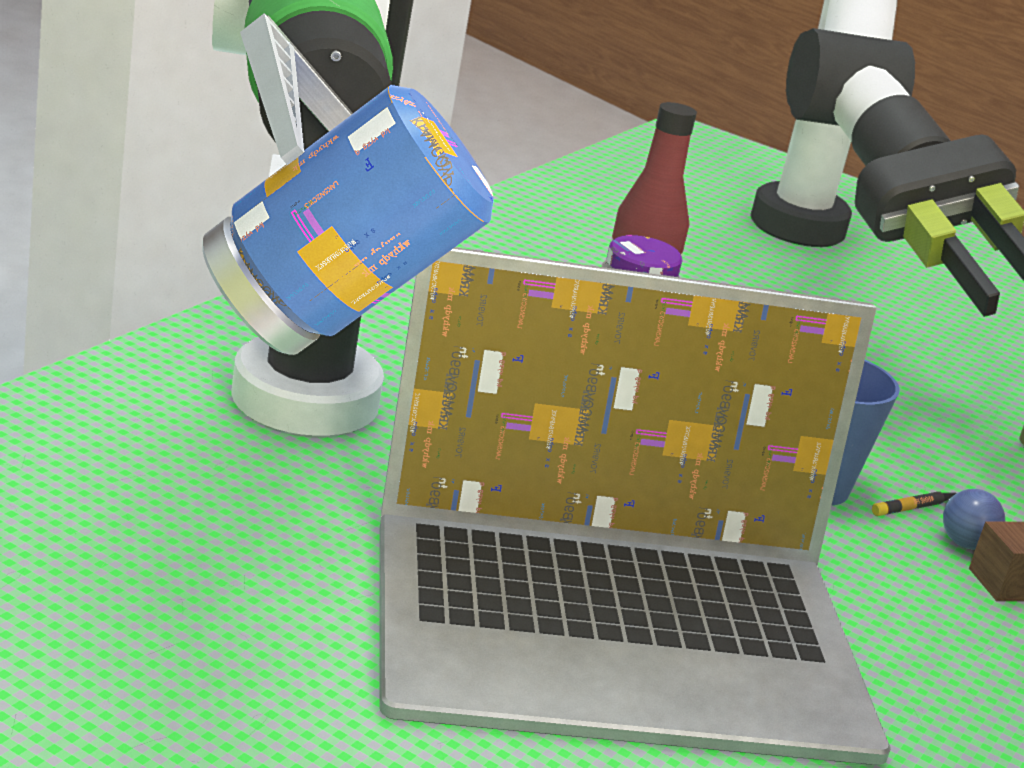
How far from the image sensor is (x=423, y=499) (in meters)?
1.167

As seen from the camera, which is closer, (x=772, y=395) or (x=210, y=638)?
(x=210, y=638)

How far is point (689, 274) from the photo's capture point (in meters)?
1.673

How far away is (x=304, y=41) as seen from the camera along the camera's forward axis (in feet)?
2.642

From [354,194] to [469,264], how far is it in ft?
1.449

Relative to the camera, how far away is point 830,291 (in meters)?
1.697

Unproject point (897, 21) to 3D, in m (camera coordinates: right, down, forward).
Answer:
(0.887, -0.835, 3.954)

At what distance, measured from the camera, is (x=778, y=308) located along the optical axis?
3.771 feet

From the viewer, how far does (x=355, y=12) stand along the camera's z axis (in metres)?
0.845

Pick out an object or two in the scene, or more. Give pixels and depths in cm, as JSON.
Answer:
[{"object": "laptop", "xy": [621, 510], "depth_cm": 118.3}, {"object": "pen", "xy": [910, 503], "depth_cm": 132.0}]

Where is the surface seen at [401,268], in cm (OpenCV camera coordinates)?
(-4.5, -4.7, 69.8)

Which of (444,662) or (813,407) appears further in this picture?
(813,407)

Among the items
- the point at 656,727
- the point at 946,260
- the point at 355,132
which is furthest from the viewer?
the point at 946,260

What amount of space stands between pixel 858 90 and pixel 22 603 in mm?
812

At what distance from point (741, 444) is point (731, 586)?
0.097m

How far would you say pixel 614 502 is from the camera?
1.181m

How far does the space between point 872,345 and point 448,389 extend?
1.939ft

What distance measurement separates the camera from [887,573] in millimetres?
1238
